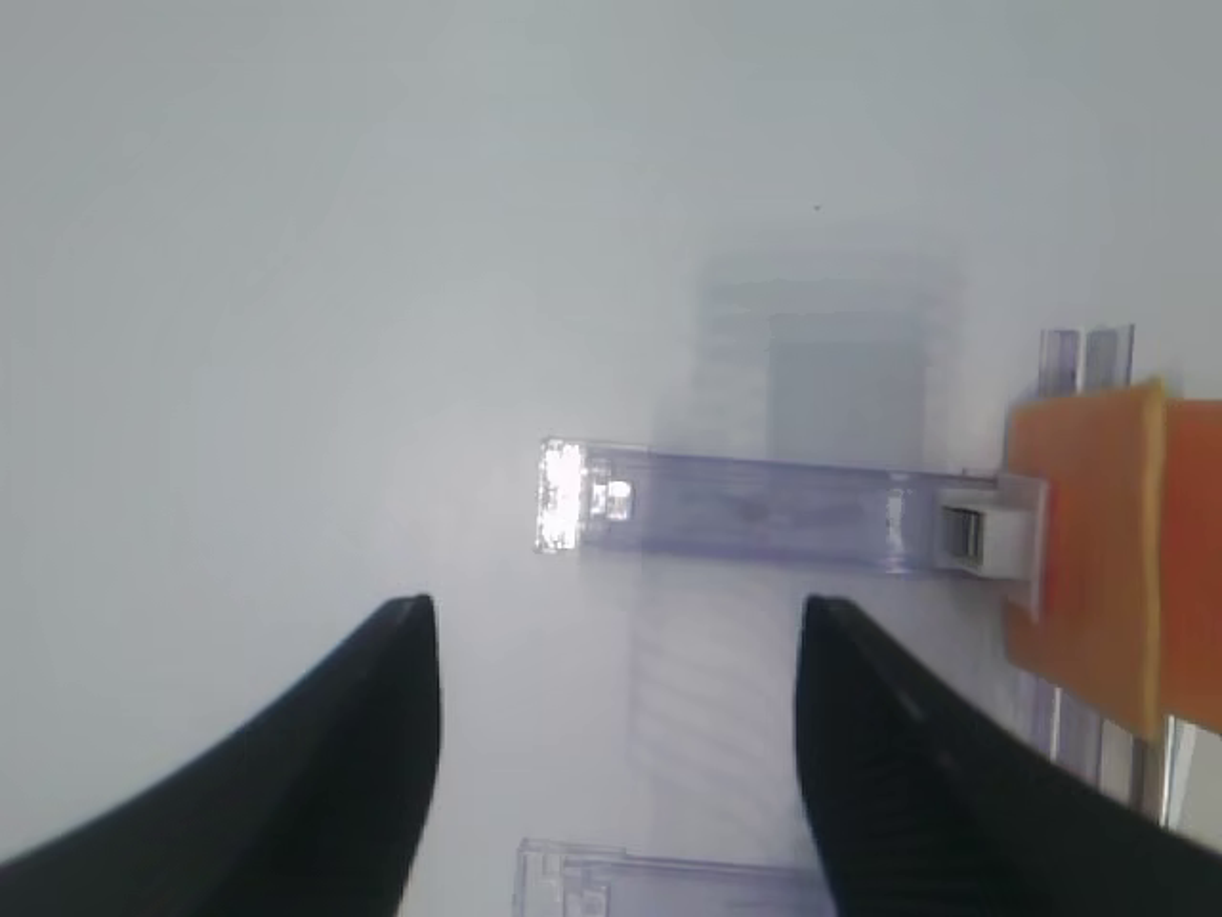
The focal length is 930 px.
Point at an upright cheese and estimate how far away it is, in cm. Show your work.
Position in the image: (1108, 554)
Edges: (1113, 390), (1113, 719)
Size in pixels = 719 - 390 = 329 px
Physical size ~ 8.2 cm
Distance from the camera = focal length * physical size / size in pixels = 930 * 8.2 / 329 = 23.2 cm
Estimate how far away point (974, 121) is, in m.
0.310
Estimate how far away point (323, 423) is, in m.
0.324
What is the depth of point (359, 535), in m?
0.324
